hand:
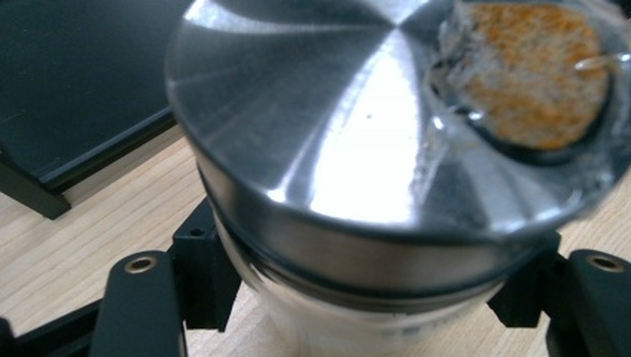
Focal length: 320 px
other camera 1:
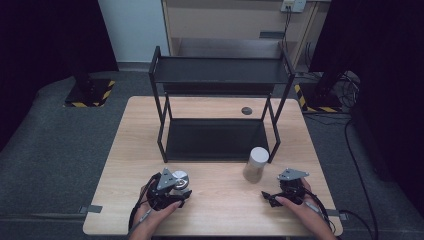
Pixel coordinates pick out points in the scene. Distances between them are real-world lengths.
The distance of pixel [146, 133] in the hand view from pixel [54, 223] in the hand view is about 0.053 meters.
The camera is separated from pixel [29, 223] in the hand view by 0.132 meters.
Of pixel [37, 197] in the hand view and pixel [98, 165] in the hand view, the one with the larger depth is pixel [98, 165] in the hand view.
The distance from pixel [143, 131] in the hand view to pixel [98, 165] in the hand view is 0.024 meters.
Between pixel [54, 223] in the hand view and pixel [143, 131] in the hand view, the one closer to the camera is pixel [54, 223] in the hand view.
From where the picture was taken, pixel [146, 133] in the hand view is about 0.153 meters away.
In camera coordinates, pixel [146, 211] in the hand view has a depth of 0.136 meters.
